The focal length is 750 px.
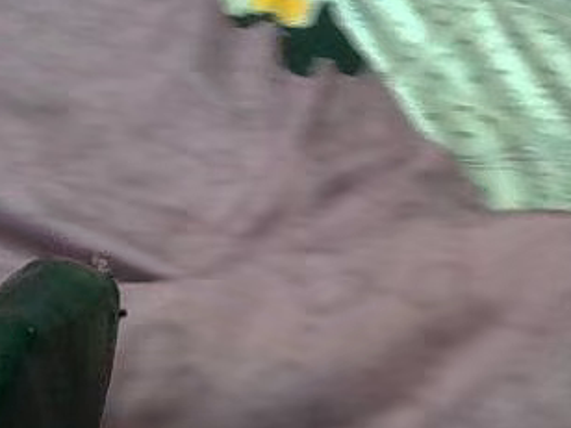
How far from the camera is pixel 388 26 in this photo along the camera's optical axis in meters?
0.382

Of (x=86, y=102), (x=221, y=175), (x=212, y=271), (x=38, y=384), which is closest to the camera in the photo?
(x=38, y=384)

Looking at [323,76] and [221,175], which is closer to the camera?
[221,175]

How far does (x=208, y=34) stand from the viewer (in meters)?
0.314

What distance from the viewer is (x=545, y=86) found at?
1.137 feet

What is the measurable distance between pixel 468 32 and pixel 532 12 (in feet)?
0.149

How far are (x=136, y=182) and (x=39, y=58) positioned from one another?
0.093 metres

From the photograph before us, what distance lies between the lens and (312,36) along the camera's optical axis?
0.320 meters

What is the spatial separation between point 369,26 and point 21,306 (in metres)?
0.327

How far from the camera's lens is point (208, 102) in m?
0.277

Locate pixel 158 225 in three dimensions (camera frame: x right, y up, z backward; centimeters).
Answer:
(-3.8, -0.4, -22.7)

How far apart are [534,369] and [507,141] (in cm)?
21.5

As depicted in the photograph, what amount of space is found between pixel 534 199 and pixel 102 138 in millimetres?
162

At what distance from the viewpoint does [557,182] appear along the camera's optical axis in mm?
295

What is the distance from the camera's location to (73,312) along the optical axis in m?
0.084

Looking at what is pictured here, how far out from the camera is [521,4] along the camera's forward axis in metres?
0.404

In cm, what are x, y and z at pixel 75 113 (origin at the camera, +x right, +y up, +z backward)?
(-7.5, 3.5, -27.4)

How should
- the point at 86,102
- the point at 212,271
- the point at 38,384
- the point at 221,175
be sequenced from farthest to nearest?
1. the point at 86,102
2. the point at 221,175
3. the point at 212,271
4. the point at 38,384

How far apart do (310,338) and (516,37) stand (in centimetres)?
29.2

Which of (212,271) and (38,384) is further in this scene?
(212,271)

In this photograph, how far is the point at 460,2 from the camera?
0.404 m

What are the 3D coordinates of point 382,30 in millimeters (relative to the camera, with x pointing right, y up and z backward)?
(49, 91, -380)
